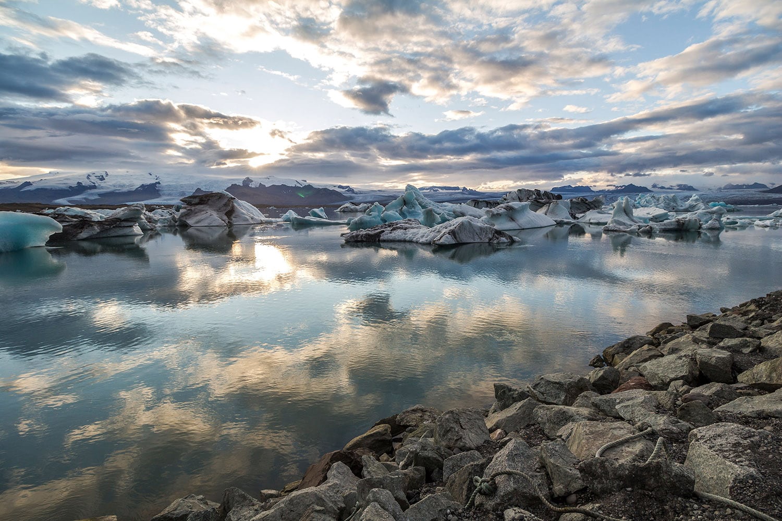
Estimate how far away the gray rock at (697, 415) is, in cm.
271.3
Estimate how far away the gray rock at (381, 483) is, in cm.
236.9
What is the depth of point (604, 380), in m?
4.188
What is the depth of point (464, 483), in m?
2.441
